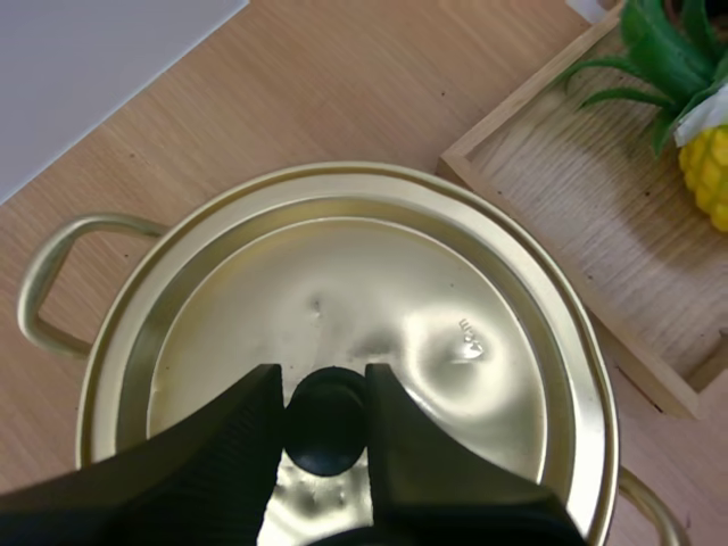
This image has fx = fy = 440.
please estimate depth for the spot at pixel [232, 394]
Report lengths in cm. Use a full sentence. The depth of the spot at pixel [232, 394] is 10.2 cm.
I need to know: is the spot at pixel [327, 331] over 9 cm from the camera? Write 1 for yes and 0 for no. 1
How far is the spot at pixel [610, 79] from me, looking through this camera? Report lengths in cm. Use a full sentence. Looking through the camera, the spot at pixel [610, 79] is about 22.7 cm away.
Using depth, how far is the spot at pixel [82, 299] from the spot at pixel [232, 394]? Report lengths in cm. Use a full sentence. Taking depth into account, the spot at pixel [82, 299] and the spot at pixel [232, 394] are 17.6 cm apart.
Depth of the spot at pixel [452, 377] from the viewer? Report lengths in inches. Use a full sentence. The camera sees the spot at pixel [452, 377] at a depth of 5.7 in.
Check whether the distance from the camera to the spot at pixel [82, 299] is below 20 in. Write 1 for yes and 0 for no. 1
